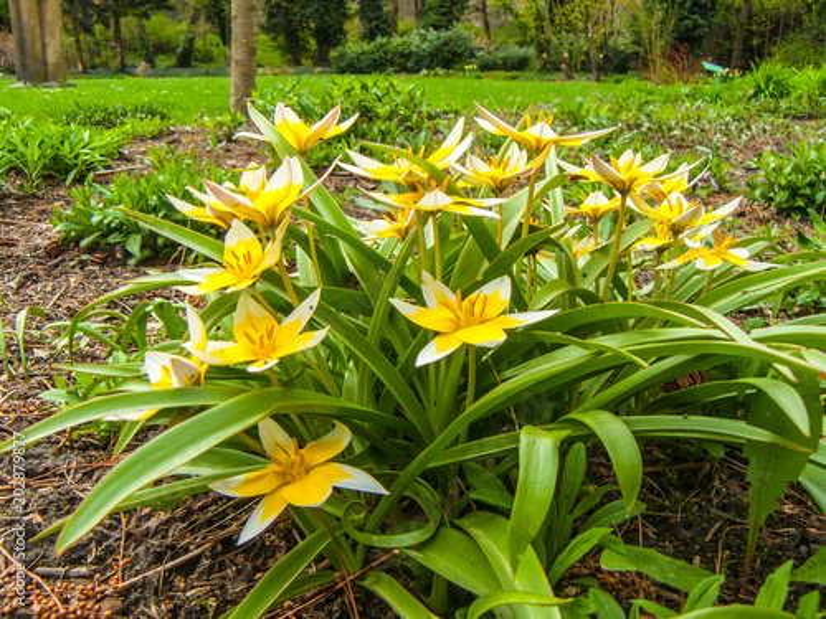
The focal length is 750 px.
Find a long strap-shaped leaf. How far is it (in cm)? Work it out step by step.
Pixel: (190, 448)
Edges: (58, 540), (372, 411)
Size in pixels = √((372 - 58)² + (540 - 411)²) = 339 px
Real size ≈ 11.1 cm
Depth = focal length × real size / size in pixels = 750 × 11.1 / 339 = 24.6 cm
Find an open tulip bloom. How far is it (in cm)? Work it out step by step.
Pixel: (294, 476)
Edges: (215, 491), (362, 471)
Size in pixels = √((362 - 215)² + (491 - 471)²) = 148 px
Real size ≈ 5.4 cm
Depth = focal length × real size / size in pixels = 750 × 5.4 / 148 = 27.4 cm
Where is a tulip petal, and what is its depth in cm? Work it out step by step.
Pixel: (357, 479)
Edges: (327, 464), (387, 492)
Size in pixels = √((387 - 327)² + (492 - 464)²) = 66 px
Real size ≈ 2.3 cm
Depth = focal length × real size / size in pixels = 750 × 2.3 / 66 = 26.1 cm
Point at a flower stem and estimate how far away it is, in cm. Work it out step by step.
Pixel: (617, 246)
Edges: (605, 299), (625, 193)
Size in pixels = √((625 - 605)² + (299 - 193)²) = 108 px
Real size ≈ 4.8 cm
Depth = focal length × real size / size in pixels = 750 × 4.8 / 108 = 33.3 cm
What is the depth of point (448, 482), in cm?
33.5
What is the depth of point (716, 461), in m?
0.377
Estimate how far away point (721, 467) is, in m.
0.382
